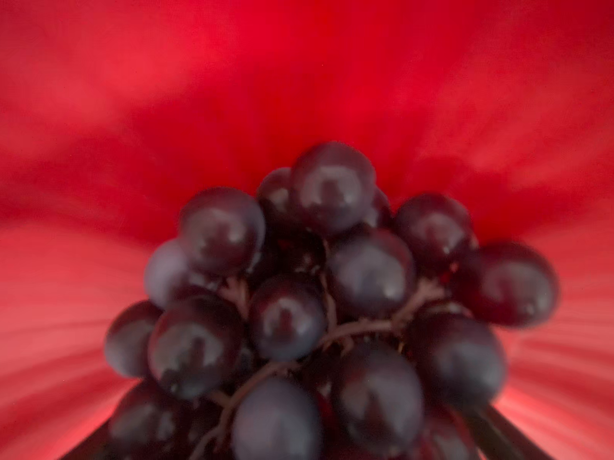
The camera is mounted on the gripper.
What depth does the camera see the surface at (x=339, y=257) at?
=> approx. 7.1 cm
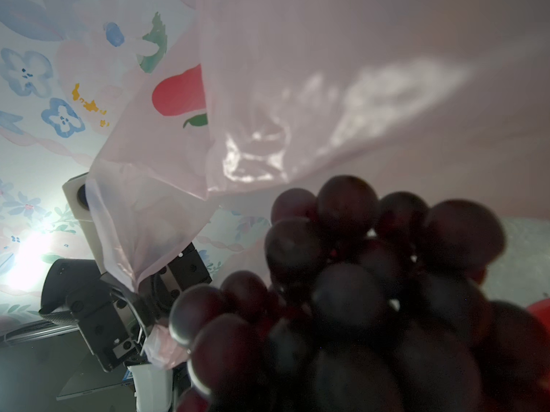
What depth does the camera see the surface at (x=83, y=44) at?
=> approx. 38.1 cm
